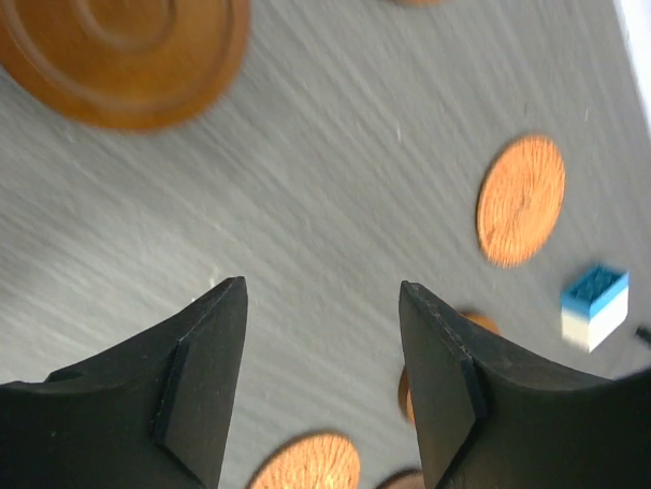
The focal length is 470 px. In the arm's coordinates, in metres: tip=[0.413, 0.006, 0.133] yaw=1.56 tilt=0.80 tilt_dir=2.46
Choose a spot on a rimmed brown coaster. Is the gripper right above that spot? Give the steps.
Rimmed brown coaster: pixel (119, 43)
Where the gripper would land: (201, 216)
Error right in the image ≈ -0.033 m
Error up in the image ≈ 0.082 m
Image right, in the arm's axes = (cos(yaw), sin(yaw)) = (cos(1.56), sin(1.56)) = (0.011, 1.000)
Image up, in the arm's axes = (-sin(yaw), cos(yaw)) = (-1.000, 0.011)
Move = error right * image right + error up * image up = -0.033 * (0.011, 1.000) + 0.082 * (-1.000, 0.011) = (-0.082, -0.032) m
Goal = tip + move = (0.413, 0.006) + (-0.082, -0.032) = (0.331, -0.026) m
Length of the move = sqrt((-0.082)^2 + (-0.032)^2) = 0.088 m
Lined up (within 0.02 m)? 0.088 >= 0.02, so no
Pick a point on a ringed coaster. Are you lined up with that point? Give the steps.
Ringed coaster: pixel (318, 462)
Where the gripper would land: (201, 216)
Error right in the image ≈ 0.073 m
Error up in the image ≈ -0.193 m
Image right, in the arm's axes = (cos(yaw), sin(yaw)) = (cos(1.56), sin(1.56)) = (0.011, 1.000)
Image up, in the arm's axes = (-sin(yaw), cos(yaw)) = (-1.000, 0.011)
Move = error right * image right + error up * image up = 0.073 * (0.011, 1.000) + (-0.193) * (-1.000, 0.011) = (0.194, 0.071) m
Goal = tip + move = (0.413, 0.006) + (0.194, 0.071) = (0.607, 0.077) m
Length of the move = sqrt(0.194^2 + 0.071^2) = 0.207 m
Lined up (within 0.02 m)? 0.207 >= 0.02, so no
